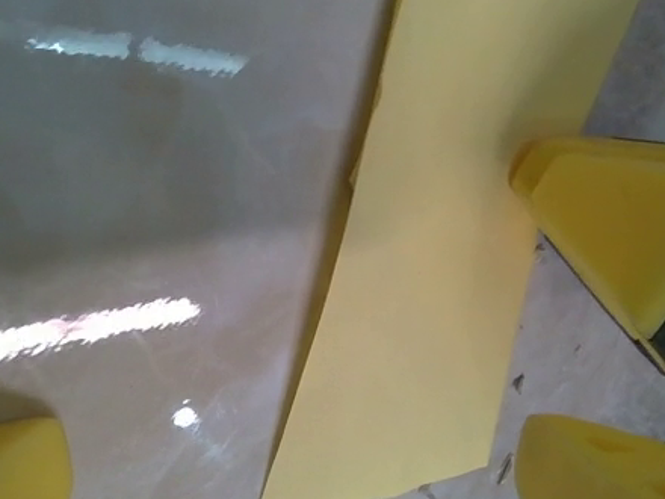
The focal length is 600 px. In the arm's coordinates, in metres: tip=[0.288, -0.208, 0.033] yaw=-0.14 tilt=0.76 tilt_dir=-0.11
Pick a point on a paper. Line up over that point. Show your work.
Paper: pixel (464, 158)
Spot straight below the gripper: (208, 373)
Gap right in the picture ≈ 0.072 m
Gap up in the picture ≈ 0.025 m
Picture right, in the arm's axes = (cos(yaw), sin(yaw)) = (cos(-0.14), sin(-0.14)) = (0.990, -0.140)
Picture up, in the arm's axes = (-sin(yaw), cos(yaw)) = (0.140, 0.990)
Move = gap right × picture right + gap up × picture up = 0.072 × (0.990, -0.140) + 0.025 × (0.140, 0.990) = (0.075, 0.015) m
Target = tip + move = (0.288, -0.208) + (0.075, 0.015) = (0.363, -0.193) m
Length of the move = √(0.075² + 0.015²) = 0.076 m
Lined up already (within 0.02 m)? 0.076 ≥ 0.02, so no
